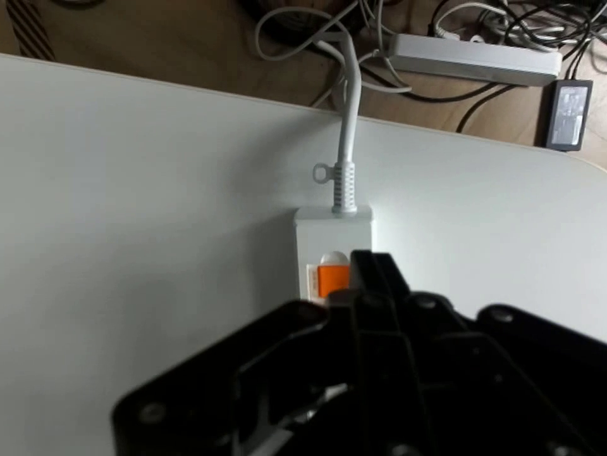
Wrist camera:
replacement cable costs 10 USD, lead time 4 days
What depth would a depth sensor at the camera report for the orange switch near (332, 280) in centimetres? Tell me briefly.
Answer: Approximately 27.7 cm.
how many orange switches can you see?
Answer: There is one orange switch.
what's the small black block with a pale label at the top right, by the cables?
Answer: Looks like a power adapter
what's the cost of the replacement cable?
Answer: The replacement cable costs 10 USD.
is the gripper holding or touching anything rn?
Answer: It's over the white power strip on the table, but the jaws hide whether it's actually touching it.
